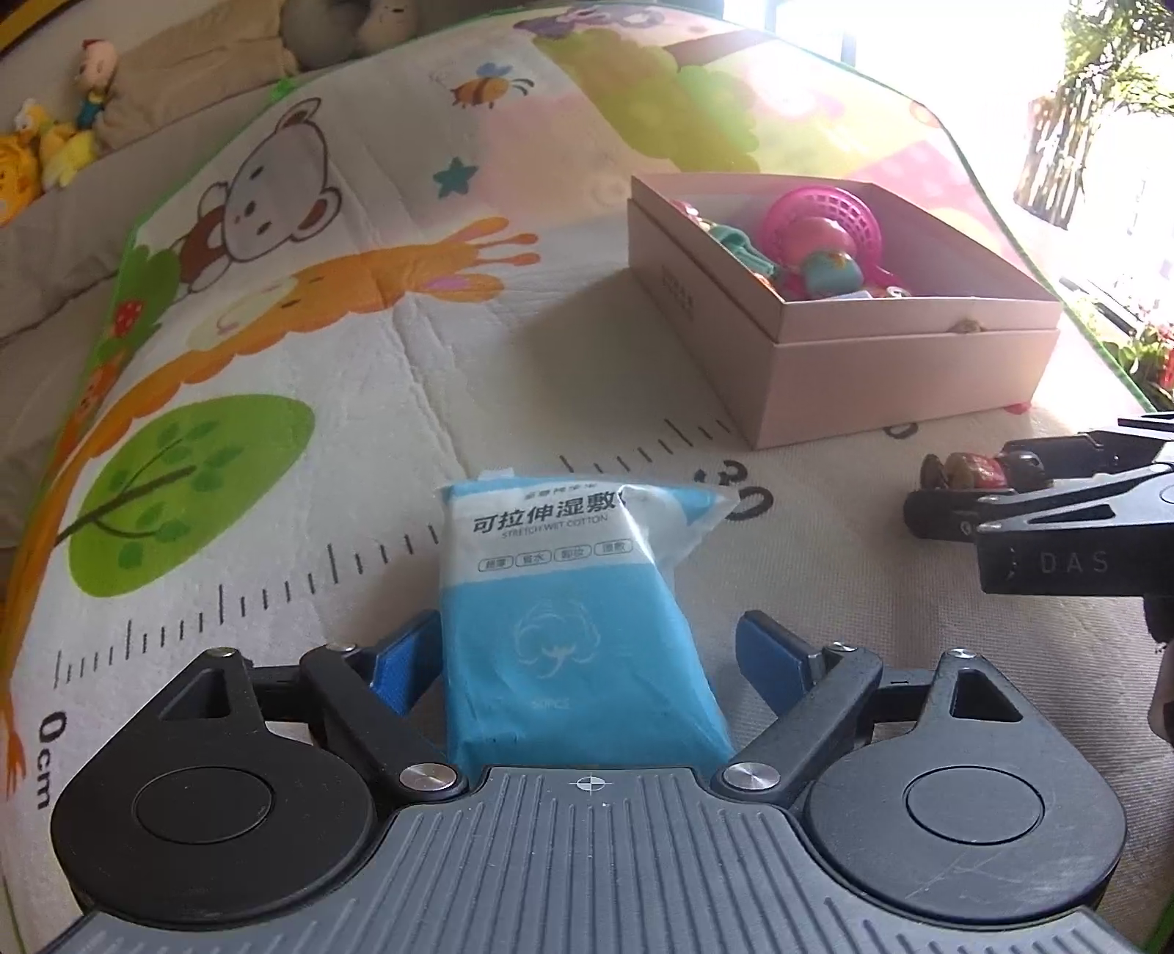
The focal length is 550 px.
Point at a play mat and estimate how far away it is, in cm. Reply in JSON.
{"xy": [367, 410], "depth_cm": 25.4}
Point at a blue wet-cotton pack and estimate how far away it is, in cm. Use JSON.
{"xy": [571, 623], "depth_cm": 11.3}
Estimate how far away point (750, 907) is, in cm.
3.9
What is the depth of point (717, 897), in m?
0.041
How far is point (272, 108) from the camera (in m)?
0.499
